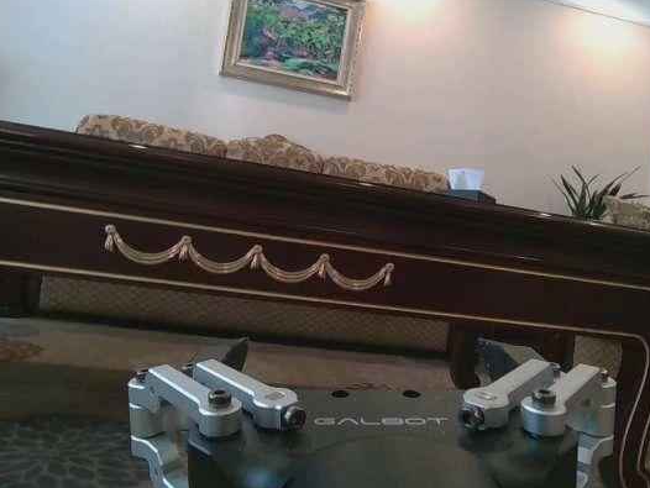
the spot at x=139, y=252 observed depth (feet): 2.5
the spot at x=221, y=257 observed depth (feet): 2.5
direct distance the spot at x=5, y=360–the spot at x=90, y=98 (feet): 6.3
